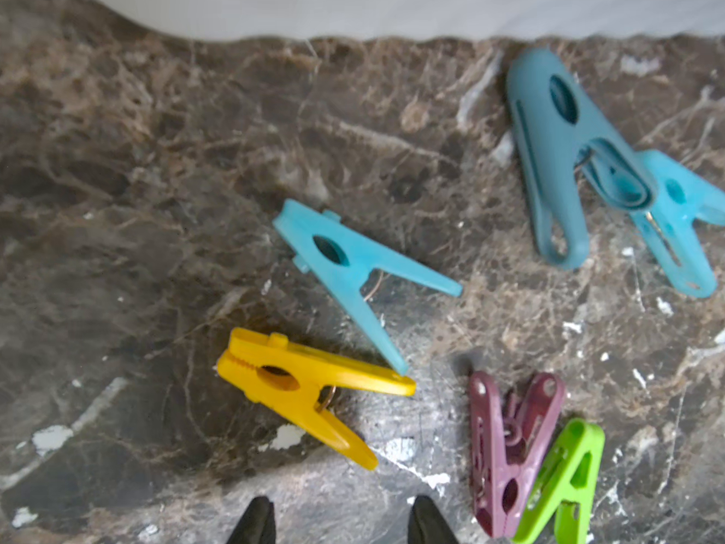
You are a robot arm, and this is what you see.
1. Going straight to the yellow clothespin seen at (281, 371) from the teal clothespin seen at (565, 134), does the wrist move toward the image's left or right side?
Left.
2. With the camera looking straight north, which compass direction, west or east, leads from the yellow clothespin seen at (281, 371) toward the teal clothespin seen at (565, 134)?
East.
